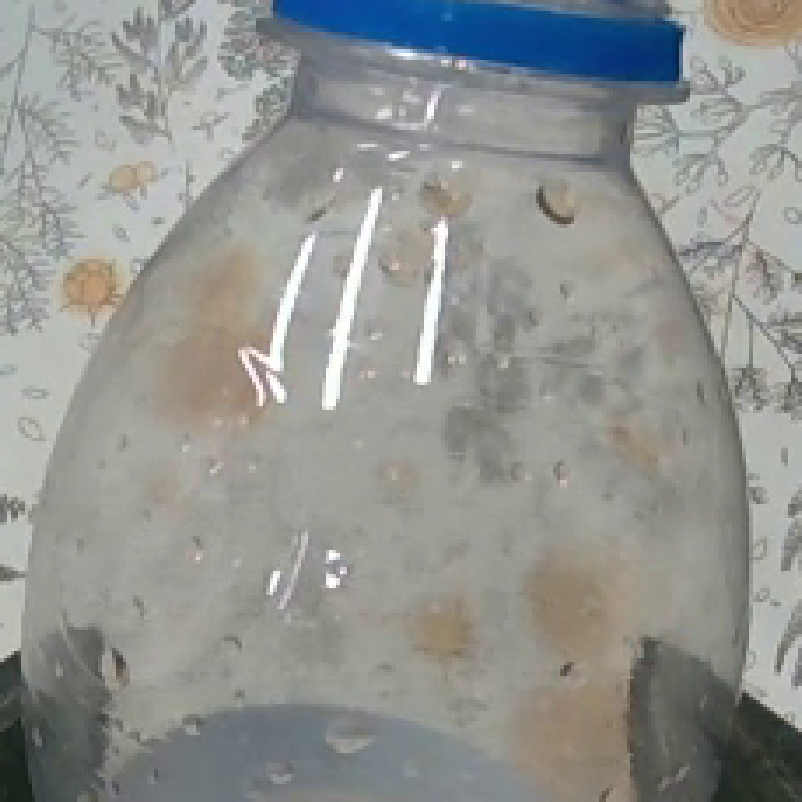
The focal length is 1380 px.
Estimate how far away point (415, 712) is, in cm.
9.3
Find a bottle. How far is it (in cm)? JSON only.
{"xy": [376, 530], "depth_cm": 9.2}
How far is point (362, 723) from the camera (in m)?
0.093
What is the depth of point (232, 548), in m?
0.094
